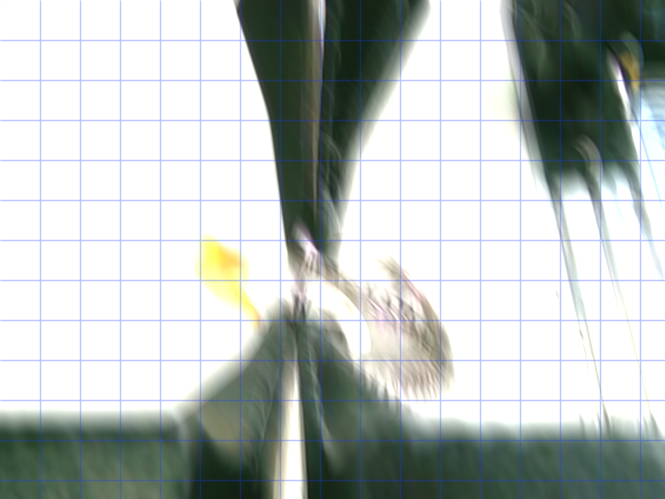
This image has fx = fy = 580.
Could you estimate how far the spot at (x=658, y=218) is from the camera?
45.5 centimeters
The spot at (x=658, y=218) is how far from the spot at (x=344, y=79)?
42.4 centimeters
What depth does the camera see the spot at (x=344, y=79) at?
11.2 centimeters
